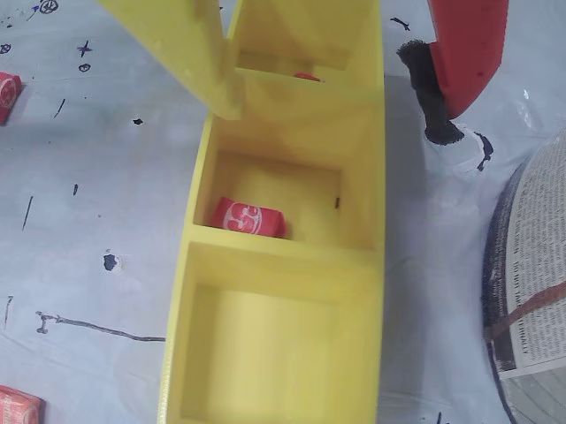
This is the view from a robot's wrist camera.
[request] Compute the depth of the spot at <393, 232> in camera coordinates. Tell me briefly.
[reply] Approximately 12.5 inches.
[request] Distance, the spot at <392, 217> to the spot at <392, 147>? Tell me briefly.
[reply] 4.7 inches
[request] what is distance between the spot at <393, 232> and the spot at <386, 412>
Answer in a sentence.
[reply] I get 8.7 inches.
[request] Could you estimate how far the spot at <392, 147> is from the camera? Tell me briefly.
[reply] Close to 13.9 inches.
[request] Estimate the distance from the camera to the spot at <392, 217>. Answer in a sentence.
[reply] The spot at <392, 217> sits about 12.7 inches away.
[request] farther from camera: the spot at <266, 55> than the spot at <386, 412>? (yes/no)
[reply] Yes
